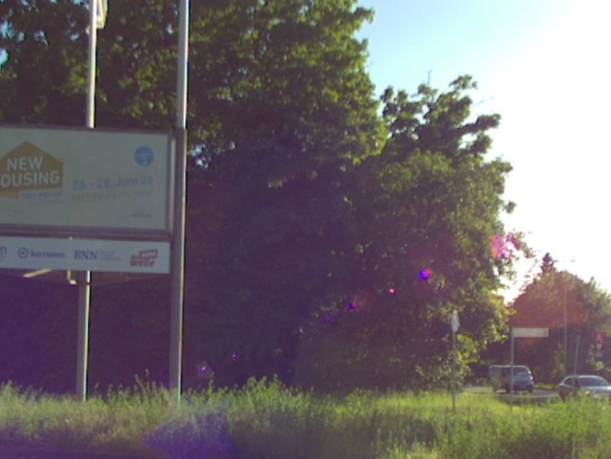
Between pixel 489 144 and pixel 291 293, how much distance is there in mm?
12351

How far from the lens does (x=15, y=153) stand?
45.6 feet

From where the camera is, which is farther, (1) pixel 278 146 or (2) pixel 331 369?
(1) pixel 278 146

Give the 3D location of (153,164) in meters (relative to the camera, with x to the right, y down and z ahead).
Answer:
(-2.27, -0.94, 14.20)

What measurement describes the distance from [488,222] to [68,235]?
82.0 feet

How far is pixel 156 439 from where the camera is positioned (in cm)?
1134

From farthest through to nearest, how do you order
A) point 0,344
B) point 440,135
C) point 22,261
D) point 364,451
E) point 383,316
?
point 440,135 → point 0,344 → point 383,316 → point 22,261 → point 364,451

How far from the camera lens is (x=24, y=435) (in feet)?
39.7

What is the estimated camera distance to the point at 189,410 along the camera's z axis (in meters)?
12.5

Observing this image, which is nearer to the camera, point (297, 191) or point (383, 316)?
point (383, 316)

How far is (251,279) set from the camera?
114 feet

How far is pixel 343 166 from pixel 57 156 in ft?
66.0

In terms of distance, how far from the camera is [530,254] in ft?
120

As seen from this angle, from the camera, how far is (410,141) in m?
39.9

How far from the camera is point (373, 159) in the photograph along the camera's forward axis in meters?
37.0

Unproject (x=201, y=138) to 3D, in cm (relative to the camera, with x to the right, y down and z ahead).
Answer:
(-429, -354, 3891)

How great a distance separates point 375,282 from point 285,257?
7.02 meters

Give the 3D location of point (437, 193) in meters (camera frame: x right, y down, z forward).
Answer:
(4.59, -1.18, 33.82)

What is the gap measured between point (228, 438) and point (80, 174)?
4911mm

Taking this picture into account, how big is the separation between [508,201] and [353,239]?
12.4 m

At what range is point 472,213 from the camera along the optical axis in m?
33.7

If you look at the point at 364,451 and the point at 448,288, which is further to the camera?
the point at 448,288

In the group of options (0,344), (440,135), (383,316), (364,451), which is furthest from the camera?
(440,135)
